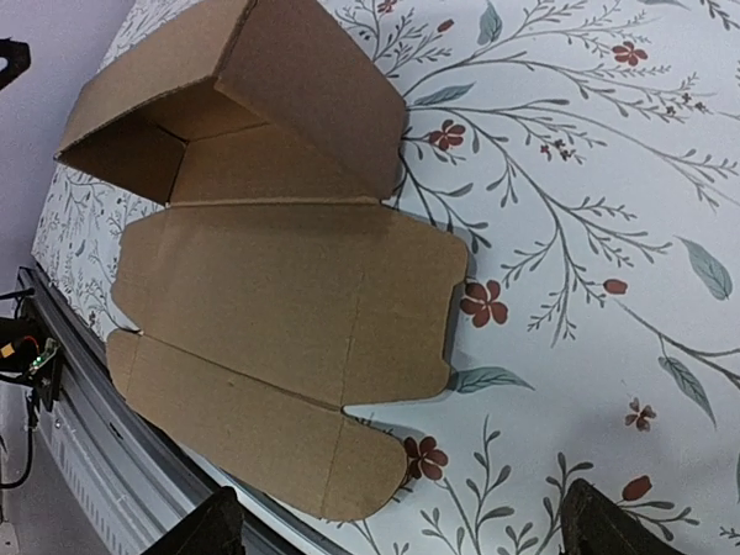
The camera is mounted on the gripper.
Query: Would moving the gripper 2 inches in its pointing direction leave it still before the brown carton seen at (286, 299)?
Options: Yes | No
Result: Yes
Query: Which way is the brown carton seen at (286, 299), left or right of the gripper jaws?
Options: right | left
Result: left
